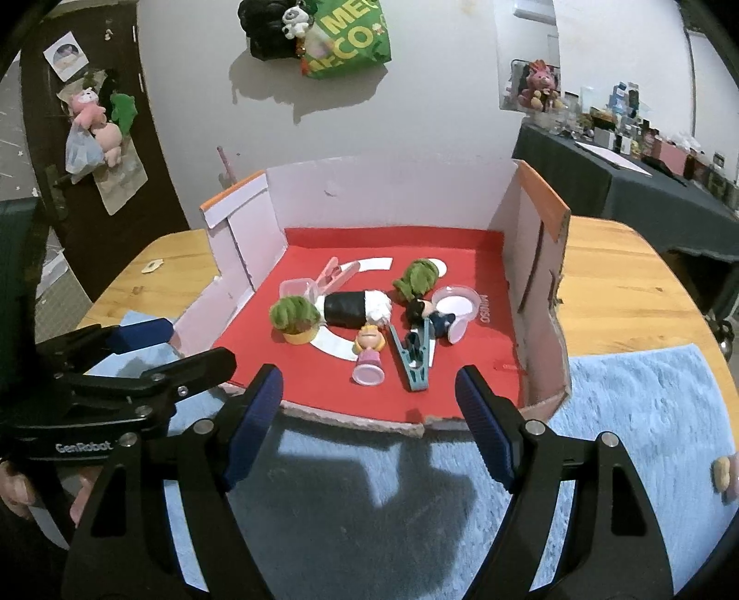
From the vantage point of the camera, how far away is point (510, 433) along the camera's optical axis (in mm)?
68

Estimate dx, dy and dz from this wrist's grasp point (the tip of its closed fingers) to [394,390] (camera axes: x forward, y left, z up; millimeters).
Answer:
(54, -17, -28)

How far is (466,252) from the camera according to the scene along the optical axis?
29.2 centimetres

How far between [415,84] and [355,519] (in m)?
1.26

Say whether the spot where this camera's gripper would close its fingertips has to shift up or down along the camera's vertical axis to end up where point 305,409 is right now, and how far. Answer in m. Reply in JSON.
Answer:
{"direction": "down", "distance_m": 0.023}

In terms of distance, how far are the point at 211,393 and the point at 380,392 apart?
0.14m

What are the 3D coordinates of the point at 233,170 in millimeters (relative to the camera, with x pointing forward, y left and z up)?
(1256, 689, 641)

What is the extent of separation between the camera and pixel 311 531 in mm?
119

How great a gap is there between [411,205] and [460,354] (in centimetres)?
16.3

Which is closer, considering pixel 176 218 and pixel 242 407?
pixel 242 407

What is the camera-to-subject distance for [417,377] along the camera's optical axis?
0.576ft

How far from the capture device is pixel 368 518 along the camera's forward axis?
0.12 metres

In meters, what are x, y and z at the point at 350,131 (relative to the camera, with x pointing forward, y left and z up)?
(1.084, 0.074, 0.699)

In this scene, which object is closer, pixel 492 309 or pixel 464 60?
pixel 492 309

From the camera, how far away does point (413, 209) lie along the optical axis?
11.28 inches

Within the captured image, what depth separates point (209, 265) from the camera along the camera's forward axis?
373mm

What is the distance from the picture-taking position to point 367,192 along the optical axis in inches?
11.37

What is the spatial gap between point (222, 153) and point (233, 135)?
14.4cm

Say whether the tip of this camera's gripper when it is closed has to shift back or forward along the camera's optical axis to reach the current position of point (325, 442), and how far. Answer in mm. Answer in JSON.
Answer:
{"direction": "forward", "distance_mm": 35}

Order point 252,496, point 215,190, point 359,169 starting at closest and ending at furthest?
point 252,496 → point 359,169 → point 215,190

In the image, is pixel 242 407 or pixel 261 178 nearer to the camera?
pixel 242 407

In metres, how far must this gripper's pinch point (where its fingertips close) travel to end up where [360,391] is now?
0.06

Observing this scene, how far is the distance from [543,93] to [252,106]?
1.25 metres

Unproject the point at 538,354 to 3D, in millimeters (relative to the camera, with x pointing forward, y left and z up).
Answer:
(164, -115, -41)

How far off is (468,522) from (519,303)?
0.18m

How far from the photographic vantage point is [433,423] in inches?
4.52

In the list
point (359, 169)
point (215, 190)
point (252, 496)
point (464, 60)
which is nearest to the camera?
point (252, 496)
